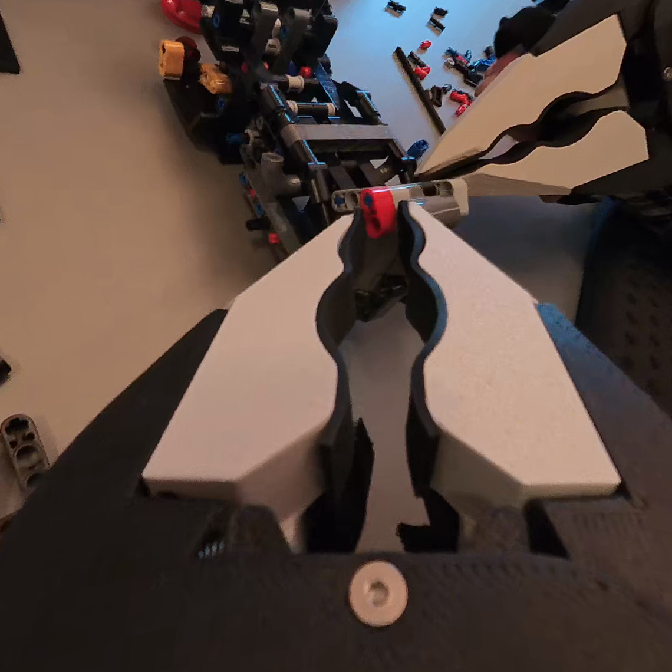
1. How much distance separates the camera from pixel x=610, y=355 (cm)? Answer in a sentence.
Looking through the camera, pixel x=610, y=355 is about 28.1 centimetres away.
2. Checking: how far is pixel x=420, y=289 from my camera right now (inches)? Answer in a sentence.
Along the camera's viewing axis, pixel x=420, y=289 is 4.0 inches out.
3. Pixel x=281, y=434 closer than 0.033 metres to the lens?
No
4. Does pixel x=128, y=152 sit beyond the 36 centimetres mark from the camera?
No
